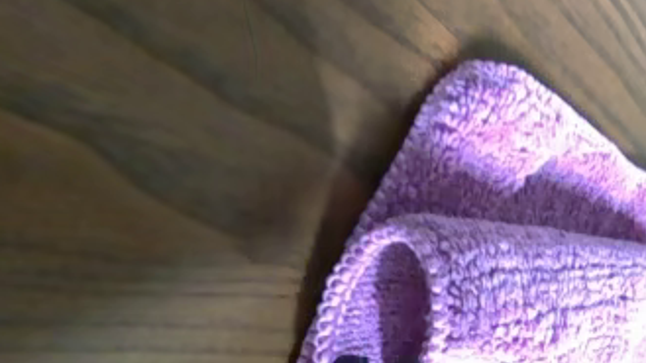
(1) From pixel [366, 201], how far is pixel [584, 75]? Measure in m. Just the number.
Solution: 0.087
(2) Which is the more distant of pixel [584, 75] and pixel [146, 34]?
Solution: pixel [584, 75]
(3) Out of pixel [73, 50] and pixel [256, 238], which one is the farther away?
Solution: pixel [256, 238]
(4) How far is it from pixel [621, 124] over to pixel [256, 238]? Measure in m. Just the number.
Solution: 0.145
(5) Tell me how far into the scene pixel [621, 124] sits, measured from the camera. Measure in m. Just the number.
Solution: 0.203
(6) pixel [32, 71] or pixel [366, 201] nearer to camera
Solution: pixel [32, 71]
